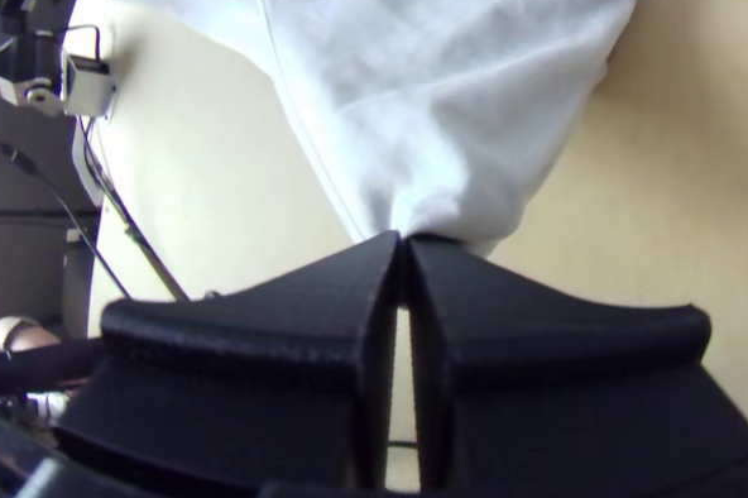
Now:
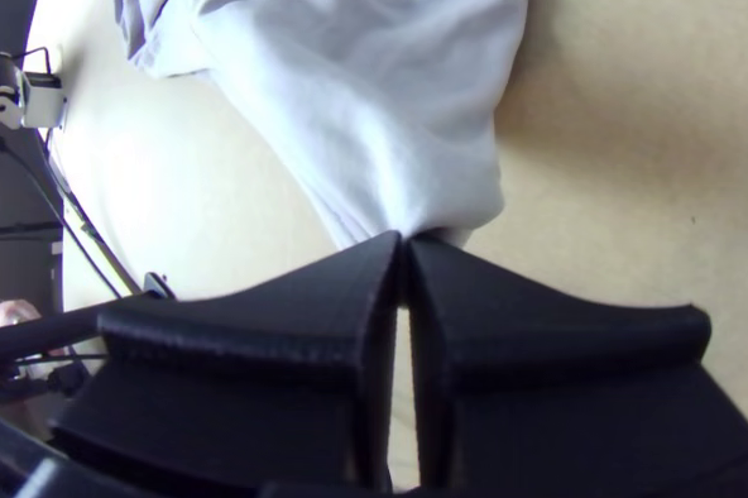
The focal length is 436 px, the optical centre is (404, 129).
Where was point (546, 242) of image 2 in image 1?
[678, 268]
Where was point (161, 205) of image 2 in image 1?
[230, 212]
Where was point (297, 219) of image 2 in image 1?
hidden
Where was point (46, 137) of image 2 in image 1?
[87, 126]
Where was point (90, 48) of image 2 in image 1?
[149, 37]
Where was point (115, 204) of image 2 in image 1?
[168, 205]
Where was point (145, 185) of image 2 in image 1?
[211, 189]
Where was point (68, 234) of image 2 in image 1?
[104, 233]
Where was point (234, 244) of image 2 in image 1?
hidden
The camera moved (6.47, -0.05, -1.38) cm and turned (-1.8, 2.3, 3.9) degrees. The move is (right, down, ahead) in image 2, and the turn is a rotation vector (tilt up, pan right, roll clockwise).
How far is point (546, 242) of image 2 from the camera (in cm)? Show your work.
In image 1: (678, 268)
Lens distortion: too large to triangulate
Estimated depth ≈ 20.0 cm
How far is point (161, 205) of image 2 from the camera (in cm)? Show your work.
In image 1: (230, 212)
Lens distortion: too large to triangulate
Estimated depth ≈ 33.1 cm
